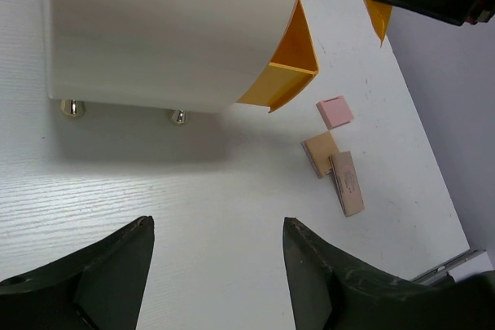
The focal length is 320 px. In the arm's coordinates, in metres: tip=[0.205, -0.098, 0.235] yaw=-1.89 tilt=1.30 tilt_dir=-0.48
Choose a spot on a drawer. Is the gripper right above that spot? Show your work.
Drawer: pixel (293, 67)
Spot straight below the gripper: (113, 272)
Error right in the picture ≈ 0.102 m
Error up in the picture ≈ 0.175 m
Picture right, in the arm's axes = (cos(yaw), sin(yaw)) = (cos(-1.89), sin(-1.89)) = (-0.314, -0.949)
Picture up, in the arm's axes = (-sin(yaw), cos(yaw)) = (0.949, -0.314)
Move = error right * picture right + error up * picture up = 0.102 * (-0.314, -0.949) + 0.175 * (0.949, -0.314) = (0.134, -0.152) m
New position = tip + move = (0.205, -0.098) + (0.134, -0.152) = (0.339, -0.250) m
Distance to move = sqrt(0.134^2 + (-0.152)^2) = 0.203 m
Lined up (within 0.02 m)? 0.203 >= 0.02, so no
